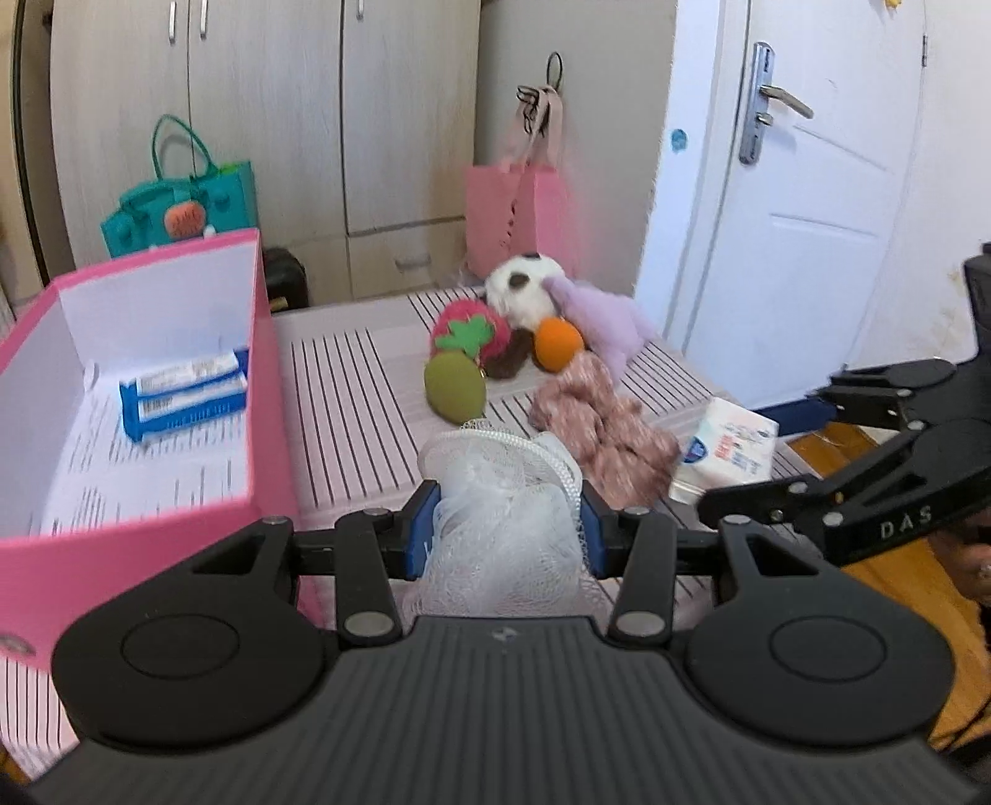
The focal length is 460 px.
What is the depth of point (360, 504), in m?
0.25
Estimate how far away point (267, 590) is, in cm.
6.5
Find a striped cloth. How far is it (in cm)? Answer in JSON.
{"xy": [359, 420], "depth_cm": 31.2}
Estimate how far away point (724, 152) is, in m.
0.61
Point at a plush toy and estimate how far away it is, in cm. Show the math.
Position in the image: (558, 342)
Opposite edges: (536, 361), (573, 326)
Size in pixels = sqrt((573 - 536)**2 + (361 - 326)**2) = 51 px
Real size ~ 4.2 cm
Distance from the camera = focal length * real size / size in pixels = 460 * 4.2 / 51 = 37.9 cm
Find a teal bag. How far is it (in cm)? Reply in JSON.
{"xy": [225, 191], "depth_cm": 68.3}
